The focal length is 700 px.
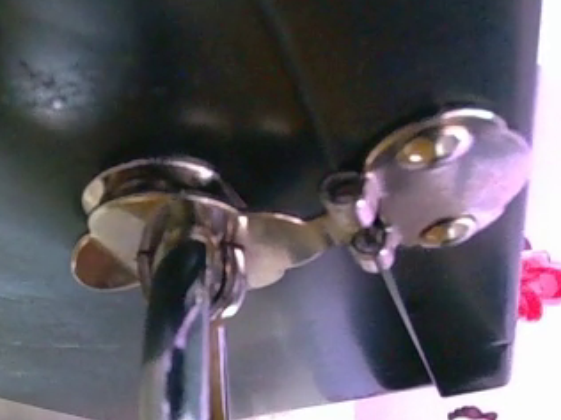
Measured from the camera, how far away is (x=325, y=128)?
66mm

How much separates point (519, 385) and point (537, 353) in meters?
0.033

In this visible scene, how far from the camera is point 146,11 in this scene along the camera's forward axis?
0.173ft

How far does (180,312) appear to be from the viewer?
5.8cm

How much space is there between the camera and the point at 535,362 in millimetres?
649

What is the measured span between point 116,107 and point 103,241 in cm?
2.0

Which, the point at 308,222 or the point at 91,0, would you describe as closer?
the point at 91,0

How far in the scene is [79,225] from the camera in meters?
0.079

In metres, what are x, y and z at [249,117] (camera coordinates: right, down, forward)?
(-0.003, -0.008, 0.064)

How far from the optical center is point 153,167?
68mm

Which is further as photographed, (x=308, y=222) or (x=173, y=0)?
(x=308, y=222)

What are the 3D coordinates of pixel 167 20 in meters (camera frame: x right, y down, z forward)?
(-0.009, -0.015, 0.054)

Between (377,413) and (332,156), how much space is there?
2.083ft

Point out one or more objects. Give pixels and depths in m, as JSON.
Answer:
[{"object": "clasp", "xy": [173, 218], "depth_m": 0.068}]

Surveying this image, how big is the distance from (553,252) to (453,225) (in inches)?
25.29

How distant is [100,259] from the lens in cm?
8.3

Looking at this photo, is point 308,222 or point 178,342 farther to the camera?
point 308,222

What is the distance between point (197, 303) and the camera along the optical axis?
0.194 ft
